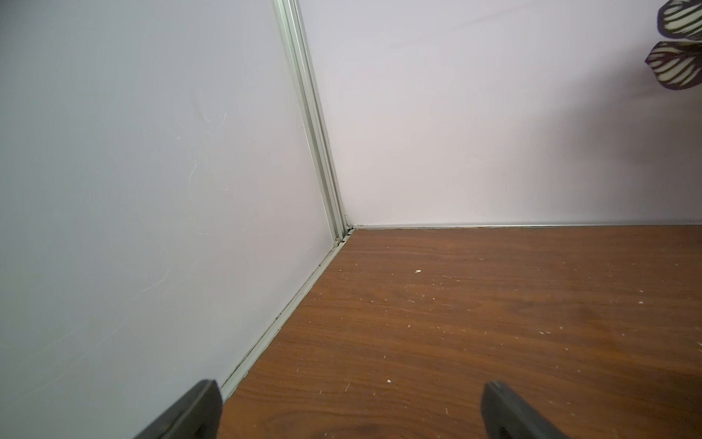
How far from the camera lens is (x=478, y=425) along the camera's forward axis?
0.19 m

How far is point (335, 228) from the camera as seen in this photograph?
574 millimetres

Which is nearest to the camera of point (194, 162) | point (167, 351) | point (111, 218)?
point (111, 218)

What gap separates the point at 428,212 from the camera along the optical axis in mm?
520

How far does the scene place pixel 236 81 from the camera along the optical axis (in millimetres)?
372

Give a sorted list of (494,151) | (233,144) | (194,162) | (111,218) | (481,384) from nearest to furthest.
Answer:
(481,384)
(111,218)
(194,162)
(233,144)
(494,151)

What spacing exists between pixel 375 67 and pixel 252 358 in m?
0.46

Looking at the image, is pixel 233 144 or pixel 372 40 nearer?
pixel 233 144

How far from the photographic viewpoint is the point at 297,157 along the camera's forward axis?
48.2 cm

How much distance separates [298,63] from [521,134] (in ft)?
1.30

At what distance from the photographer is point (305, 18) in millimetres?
473

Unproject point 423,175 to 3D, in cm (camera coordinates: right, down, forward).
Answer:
(14.1, -7.6, 49.6)

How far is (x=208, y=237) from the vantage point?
322mm

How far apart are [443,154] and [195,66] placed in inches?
15.23

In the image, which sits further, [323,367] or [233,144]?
[233,144]

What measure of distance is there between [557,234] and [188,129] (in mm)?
535

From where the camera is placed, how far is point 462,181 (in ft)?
1.56

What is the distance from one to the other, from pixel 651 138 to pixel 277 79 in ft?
1.81

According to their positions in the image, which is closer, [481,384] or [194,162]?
[481,384]

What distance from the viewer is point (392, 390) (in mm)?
232

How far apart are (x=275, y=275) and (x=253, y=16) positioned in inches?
14.39

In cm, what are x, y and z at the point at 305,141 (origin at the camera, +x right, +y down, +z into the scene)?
(-8.6, -13.5, 50.0)

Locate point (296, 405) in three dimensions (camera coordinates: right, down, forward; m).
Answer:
(-0.053, 0.172, 0.239)
